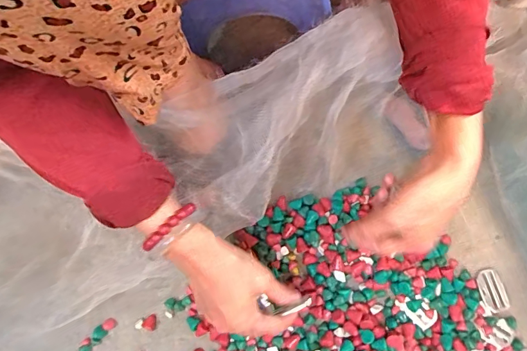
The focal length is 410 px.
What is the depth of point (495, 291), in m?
0.45
